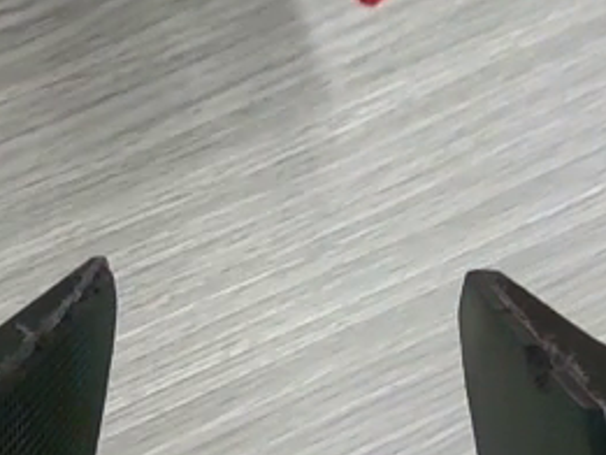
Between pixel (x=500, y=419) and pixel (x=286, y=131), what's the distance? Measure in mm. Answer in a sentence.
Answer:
From pixel (x=500, y=419) to pixel (x=286, y=131) it is 103 millimeters.
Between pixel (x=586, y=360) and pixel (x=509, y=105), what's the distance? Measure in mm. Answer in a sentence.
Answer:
From pixel (x=586, y=360) to pixel (x=509, y=105) it is 128 millimeters.
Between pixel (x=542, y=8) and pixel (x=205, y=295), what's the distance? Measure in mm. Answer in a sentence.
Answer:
From pixel (x=542, y=8) to pixel (x=205, y=295) it is 106 millimeters.
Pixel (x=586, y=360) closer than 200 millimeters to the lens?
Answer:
Yes.
